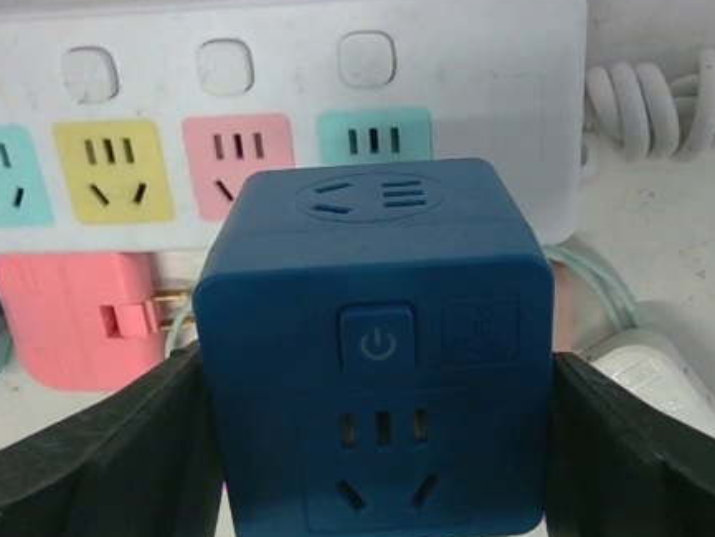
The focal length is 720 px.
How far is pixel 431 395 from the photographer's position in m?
0.12

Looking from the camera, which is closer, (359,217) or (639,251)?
(359,217)

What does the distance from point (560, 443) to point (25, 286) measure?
0.22 meters

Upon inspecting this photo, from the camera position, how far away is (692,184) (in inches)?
9.32

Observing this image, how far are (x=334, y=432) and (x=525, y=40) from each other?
127mm

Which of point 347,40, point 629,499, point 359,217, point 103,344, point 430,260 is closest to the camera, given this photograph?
point 629,499

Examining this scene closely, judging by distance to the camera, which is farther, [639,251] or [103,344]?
[103,344]

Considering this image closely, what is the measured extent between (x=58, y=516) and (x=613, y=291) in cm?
22.2

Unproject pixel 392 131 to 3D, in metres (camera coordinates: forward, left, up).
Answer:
(0.212, -0.011, 0.041)

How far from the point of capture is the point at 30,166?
234mm

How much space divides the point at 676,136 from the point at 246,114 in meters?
0.13

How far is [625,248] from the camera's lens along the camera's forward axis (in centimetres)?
25.0

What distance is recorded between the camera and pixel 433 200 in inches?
5.42

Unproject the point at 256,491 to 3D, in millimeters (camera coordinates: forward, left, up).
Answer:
(129, 18, -40)

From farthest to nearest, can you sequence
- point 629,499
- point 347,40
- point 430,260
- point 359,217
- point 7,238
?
point 7,238
point 347,40
point 359,217
point 430,260
point 629,499

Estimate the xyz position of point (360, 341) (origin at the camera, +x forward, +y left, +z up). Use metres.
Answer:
(0.116, -0.001, -0.012)

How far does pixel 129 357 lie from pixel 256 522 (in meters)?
0.17

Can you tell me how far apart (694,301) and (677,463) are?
196 millimetres

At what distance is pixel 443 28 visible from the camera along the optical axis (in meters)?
0.20

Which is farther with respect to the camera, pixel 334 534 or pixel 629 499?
pixel 334 534

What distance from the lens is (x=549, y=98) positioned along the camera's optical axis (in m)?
0.20

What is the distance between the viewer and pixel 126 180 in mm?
231

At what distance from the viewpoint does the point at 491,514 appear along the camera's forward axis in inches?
5.14
